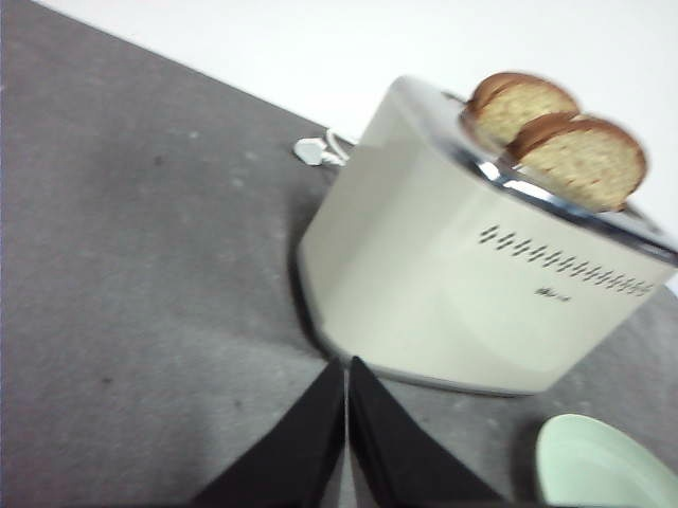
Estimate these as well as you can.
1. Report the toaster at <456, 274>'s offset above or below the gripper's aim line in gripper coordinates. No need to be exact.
Down 4 centimeters
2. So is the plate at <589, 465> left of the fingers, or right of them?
Right
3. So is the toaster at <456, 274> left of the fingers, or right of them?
Right
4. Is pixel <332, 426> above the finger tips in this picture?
No
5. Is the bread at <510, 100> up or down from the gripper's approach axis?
Up
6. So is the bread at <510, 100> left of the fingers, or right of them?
Right
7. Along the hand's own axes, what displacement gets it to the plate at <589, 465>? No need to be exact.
Right 21 centimeters, down 24 centimeters, forward 22 centimeters
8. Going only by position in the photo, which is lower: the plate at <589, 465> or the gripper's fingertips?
The plate at <589, 465>
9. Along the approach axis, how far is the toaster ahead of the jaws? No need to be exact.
17 centimeters
